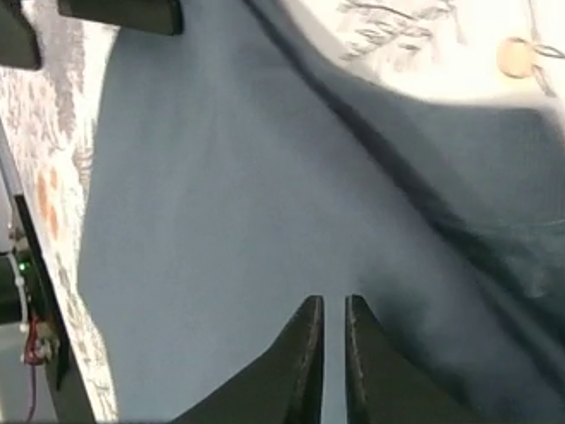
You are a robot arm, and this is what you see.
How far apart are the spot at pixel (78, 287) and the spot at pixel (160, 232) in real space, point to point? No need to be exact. roughly 12 centimetres
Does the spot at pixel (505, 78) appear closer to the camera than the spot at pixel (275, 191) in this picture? yes
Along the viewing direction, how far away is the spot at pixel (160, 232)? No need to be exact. roughly 27 centimetres
